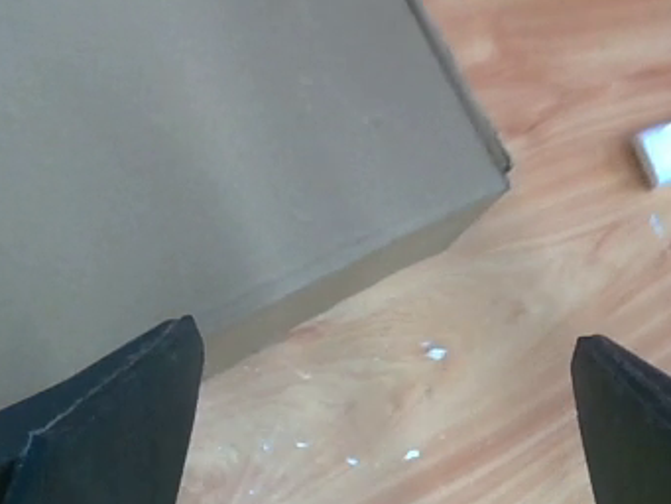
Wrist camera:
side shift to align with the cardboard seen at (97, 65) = 3 in left
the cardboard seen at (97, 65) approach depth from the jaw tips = 4 in
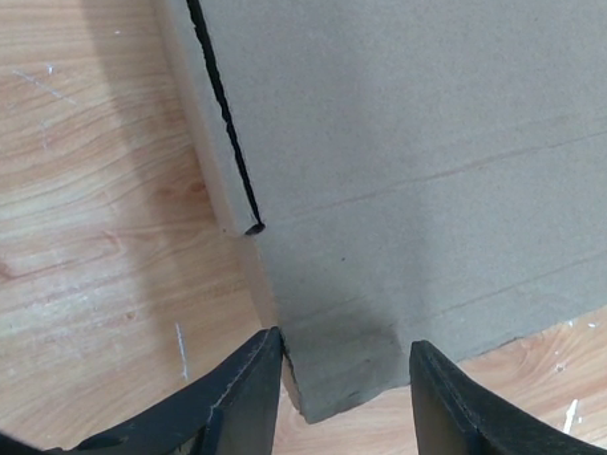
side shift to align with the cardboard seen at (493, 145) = 2 in right
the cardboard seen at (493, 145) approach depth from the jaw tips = 2 in
